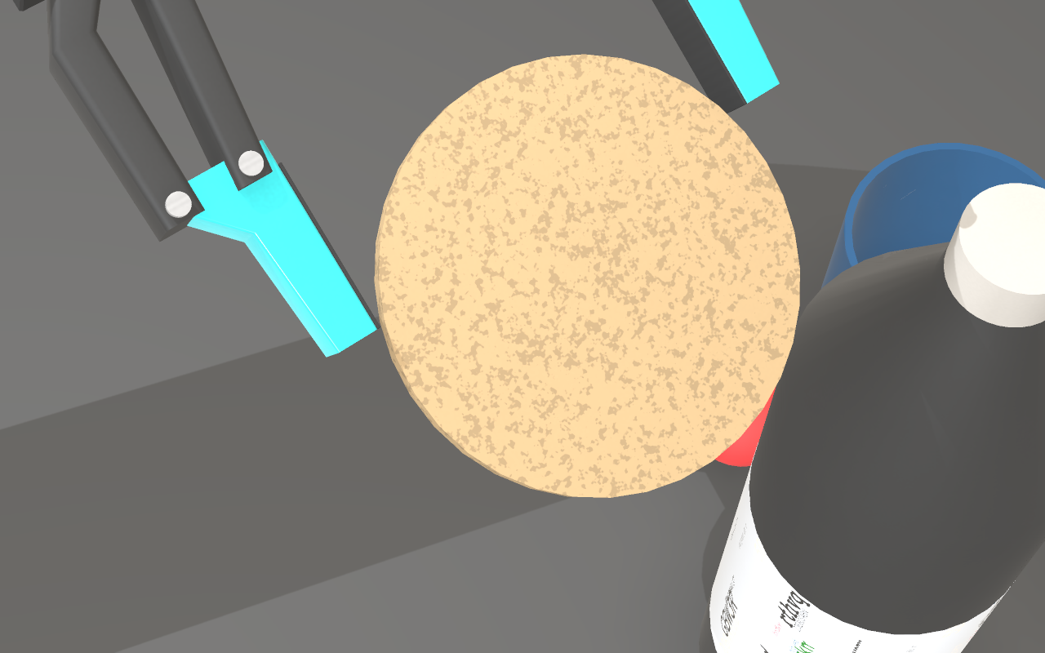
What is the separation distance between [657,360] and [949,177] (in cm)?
38.1

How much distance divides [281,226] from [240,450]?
0.410 m

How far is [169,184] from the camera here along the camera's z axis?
311 millimetres

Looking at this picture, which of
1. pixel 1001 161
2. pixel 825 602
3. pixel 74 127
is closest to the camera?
pixel 825 602

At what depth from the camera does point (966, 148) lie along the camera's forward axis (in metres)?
0.673

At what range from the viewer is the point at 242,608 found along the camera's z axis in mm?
685

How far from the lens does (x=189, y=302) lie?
748 millimetres

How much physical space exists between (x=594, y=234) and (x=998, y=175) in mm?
381

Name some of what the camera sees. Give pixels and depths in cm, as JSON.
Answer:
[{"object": "coaster", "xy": [587, 277], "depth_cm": 34.0}]

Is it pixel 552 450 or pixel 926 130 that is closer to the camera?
pixel 552 450

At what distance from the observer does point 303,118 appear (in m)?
0.794

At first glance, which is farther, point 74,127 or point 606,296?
point 74,127

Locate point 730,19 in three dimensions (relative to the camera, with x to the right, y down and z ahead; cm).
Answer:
(4.1, -6.1, 34.8)

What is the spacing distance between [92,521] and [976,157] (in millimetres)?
376

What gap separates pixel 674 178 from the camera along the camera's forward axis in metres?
0.347

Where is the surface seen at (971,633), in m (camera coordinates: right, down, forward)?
(0.142, 0.097, 0.552)

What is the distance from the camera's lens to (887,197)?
0.694 metres

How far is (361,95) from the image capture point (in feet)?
2.625
